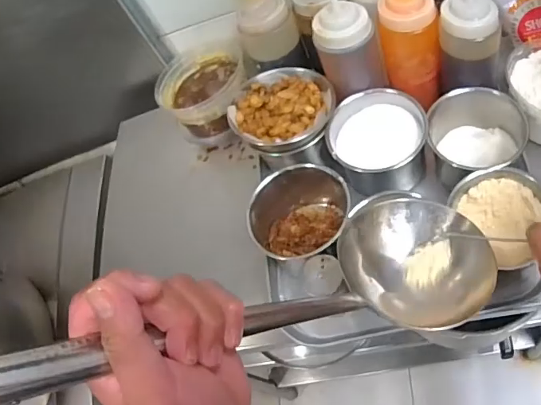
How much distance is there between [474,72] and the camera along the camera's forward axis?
1.848ft

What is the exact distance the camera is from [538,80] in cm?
56.9

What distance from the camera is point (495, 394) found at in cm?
119.4

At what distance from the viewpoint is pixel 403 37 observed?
0.557 metres

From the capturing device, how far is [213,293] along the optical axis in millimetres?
264

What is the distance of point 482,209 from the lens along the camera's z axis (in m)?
0.518

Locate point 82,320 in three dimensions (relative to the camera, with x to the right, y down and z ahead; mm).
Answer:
(-93, 51, 220)

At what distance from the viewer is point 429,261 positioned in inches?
17.68

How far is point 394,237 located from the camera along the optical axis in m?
0.436

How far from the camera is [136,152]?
0.825 meters
